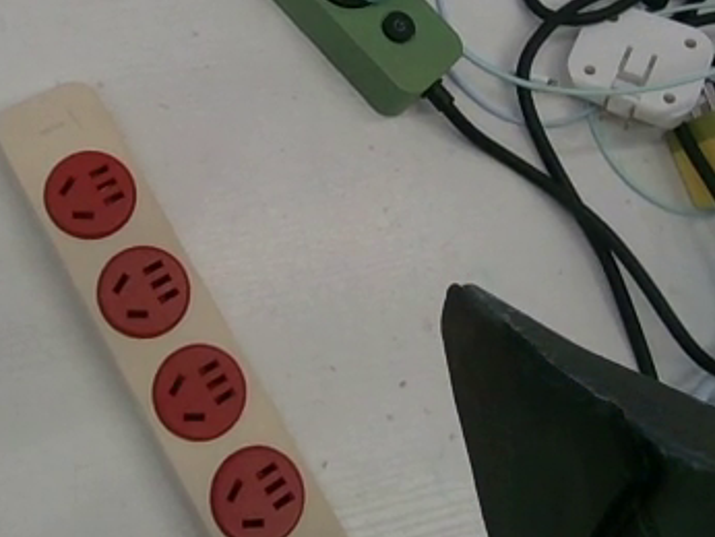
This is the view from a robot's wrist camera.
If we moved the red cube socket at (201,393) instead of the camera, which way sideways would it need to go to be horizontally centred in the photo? right
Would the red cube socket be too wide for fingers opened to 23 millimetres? yep
